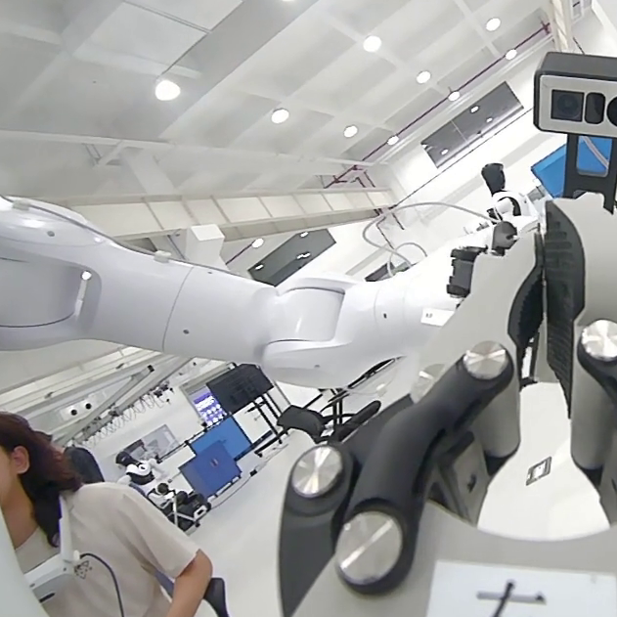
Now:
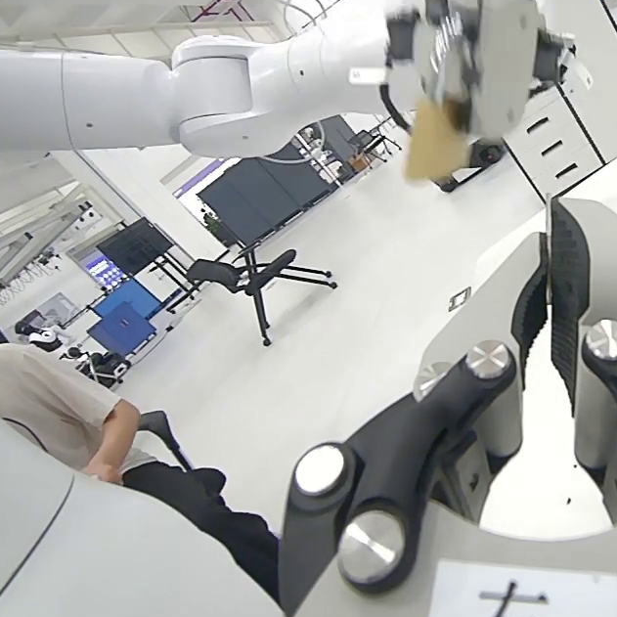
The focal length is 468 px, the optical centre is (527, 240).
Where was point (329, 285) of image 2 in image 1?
hidden
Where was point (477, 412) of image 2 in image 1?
on the gripper
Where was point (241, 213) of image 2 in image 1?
hidden
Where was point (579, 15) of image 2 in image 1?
out of view
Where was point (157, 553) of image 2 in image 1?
out of view
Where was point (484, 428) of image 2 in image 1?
on the gripper
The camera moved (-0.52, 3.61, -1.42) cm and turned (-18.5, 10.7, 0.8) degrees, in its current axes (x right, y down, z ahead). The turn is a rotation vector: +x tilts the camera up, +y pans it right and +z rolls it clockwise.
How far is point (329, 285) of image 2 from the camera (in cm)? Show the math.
Match in image 1: hidden, so can't triangulate
Depth by eye ≈ 413.9 cm
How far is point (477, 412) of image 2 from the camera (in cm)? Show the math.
Match in image 1: it moves with the camera, so can't triangulate
Depth by eye ≈ 8.2 cm
